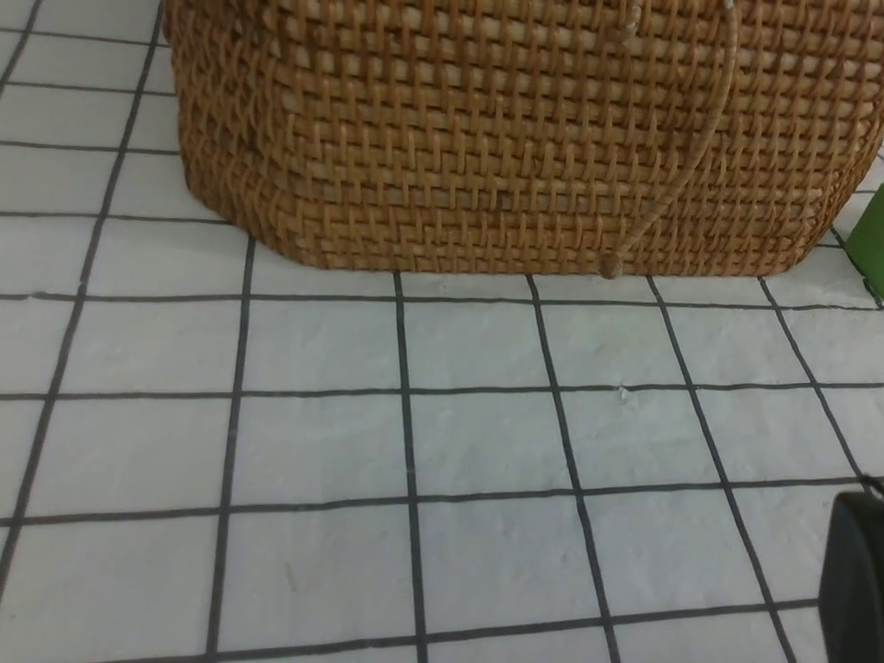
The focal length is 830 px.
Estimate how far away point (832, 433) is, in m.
0.302
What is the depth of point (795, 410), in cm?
30.6
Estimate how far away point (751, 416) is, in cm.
29.9
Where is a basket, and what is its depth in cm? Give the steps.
Location: (538, 139)
Endpoints: (178, 138), (883, 138)
Apparent size = 883 - 178 = 705 px
Actual size ≈ 25.5 cm
Distance = focal length * actual size / apparent size = 830 * 25.5 / 705 = 30.0 cm
